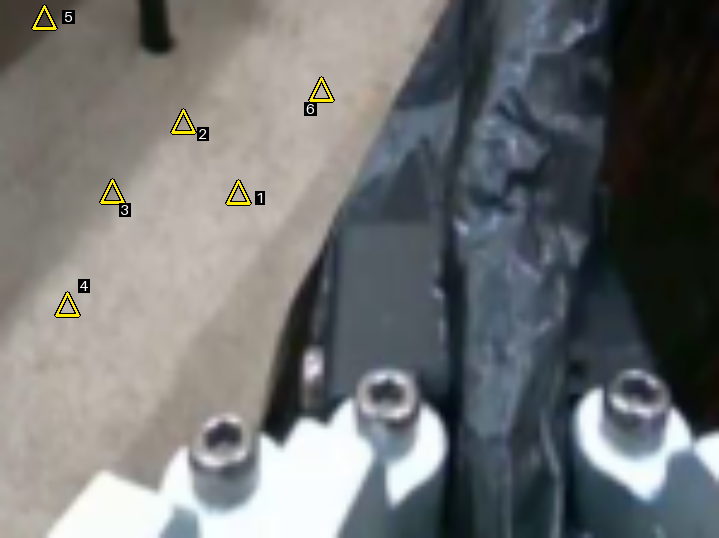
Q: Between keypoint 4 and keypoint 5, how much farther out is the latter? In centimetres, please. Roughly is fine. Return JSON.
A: {"result_cm": 18}
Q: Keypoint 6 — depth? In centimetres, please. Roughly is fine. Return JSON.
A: {"result_cm": 71}
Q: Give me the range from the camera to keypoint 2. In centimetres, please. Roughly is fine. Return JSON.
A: {"result_cm": 68}
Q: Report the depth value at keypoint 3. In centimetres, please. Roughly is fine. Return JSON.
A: {"result_cm": 63}
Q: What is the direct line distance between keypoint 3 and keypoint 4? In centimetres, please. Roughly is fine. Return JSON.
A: {"result_cm": 9}
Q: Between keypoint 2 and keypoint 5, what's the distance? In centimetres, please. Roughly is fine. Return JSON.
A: {"result_cm": 18}
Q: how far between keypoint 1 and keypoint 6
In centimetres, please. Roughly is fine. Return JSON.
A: {"result_cm": 12}
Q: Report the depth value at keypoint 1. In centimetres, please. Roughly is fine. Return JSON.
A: {"result_cm": 63}
